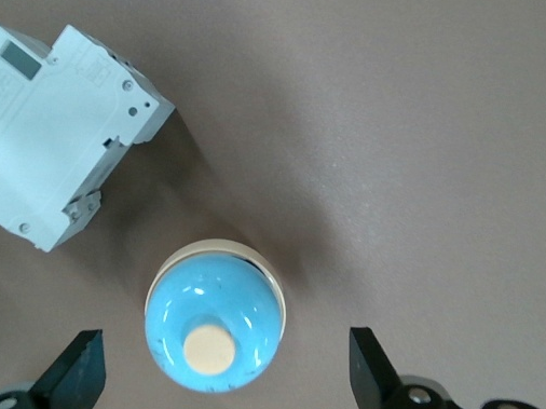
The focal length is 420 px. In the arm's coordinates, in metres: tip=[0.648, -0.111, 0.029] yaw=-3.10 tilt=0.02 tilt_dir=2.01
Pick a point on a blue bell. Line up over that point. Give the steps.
Blue bell: at (214, 328)
Spot straight below the gripper: (226, 336)
Gap right in the picture ≈ -0.004 m
Gap up in the picture ≈ 0.005 m
Picture right, in the arm's axes = (cos(yaw), sin(yaw)) = (cos(-3.10), sin(-3.10)) = (-0.999, -0.042)
Picture up, in the arm's axes = (-sin(yaw), cos(yaw)) = (0.042, -0.999)
Move = gap right × picture right + gap up × picture up = -0.004 × (-0.999, -0.042) + 0.005 × (0.042, -0.999) = (0.004, -0.005) m
Target = tip + move = (0.648, -0.111) + (0.004, -0.005) = (0.652, -0.116) m
Distance to move = √(0.004² + (-0.005)²) = 0.006 m
Already lined up (within 0.02 m)? 0.006 < 0.02, so yes
